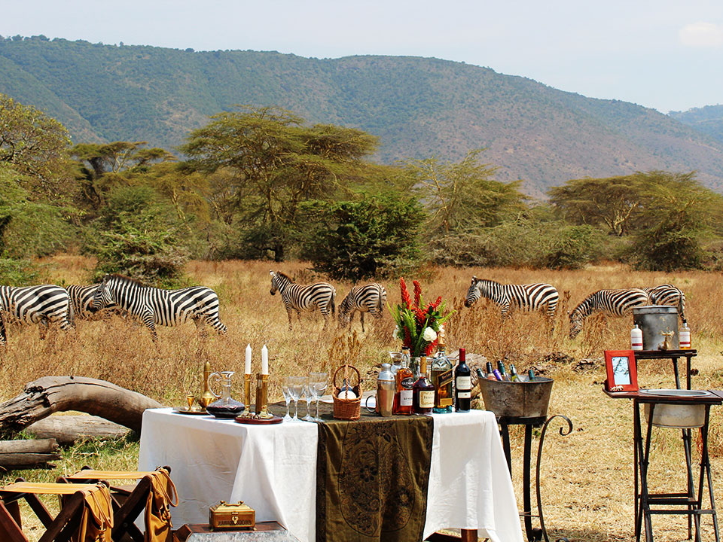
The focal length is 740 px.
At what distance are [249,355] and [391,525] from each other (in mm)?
1106

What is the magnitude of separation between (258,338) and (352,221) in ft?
39.0

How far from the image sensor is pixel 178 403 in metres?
7.13

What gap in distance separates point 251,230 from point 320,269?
6588 mm

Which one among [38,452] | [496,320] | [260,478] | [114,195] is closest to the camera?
[260,478]

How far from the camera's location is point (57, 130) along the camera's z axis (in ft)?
83.2

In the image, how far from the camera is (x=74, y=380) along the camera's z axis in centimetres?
555

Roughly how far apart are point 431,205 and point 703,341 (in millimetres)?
20983

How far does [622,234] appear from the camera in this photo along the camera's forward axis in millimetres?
42853

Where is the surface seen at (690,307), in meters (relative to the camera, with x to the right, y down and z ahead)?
(5.79, 0.64, 13.27)

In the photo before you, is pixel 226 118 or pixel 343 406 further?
pixel 226 118

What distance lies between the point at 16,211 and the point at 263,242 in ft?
41.5

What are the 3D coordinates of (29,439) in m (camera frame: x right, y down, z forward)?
(-2.34, 1.19, 5.17)

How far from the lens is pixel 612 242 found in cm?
3413

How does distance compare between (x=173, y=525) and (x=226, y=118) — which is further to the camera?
(x=226, y=118)

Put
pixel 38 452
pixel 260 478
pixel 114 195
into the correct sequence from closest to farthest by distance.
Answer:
pixel 260 478 → pixel 38 452 → pixel 114 195

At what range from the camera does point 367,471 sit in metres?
3.61

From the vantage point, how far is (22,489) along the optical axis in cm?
314

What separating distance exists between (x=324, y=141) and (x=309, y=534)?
1081 inches

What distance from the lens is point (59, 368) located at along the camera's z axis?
7.36 m

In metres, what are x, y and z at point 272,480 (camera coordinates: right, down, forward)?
(-0.40, 0.95, 3.34)

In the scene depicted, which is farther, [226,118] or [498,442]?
[226,118]

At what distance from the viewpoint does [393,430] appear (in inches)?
145
